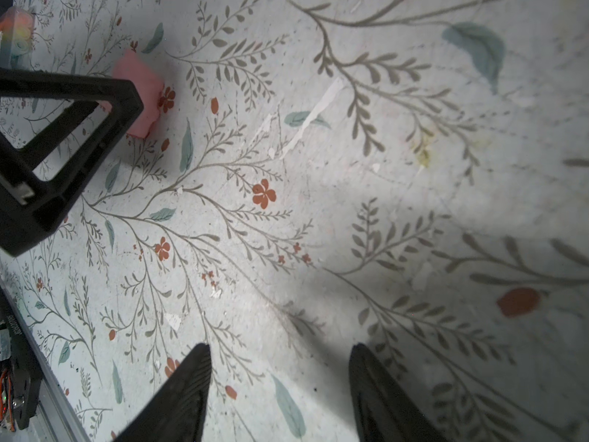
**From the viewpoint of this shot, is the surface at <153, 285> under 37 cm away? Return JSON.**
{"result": true}

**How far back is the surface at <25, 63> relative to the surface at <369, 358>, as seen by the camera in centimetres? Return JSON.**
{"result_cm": 22.4}

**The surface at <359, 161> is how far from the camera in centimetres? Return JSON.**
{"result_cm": 10.3}

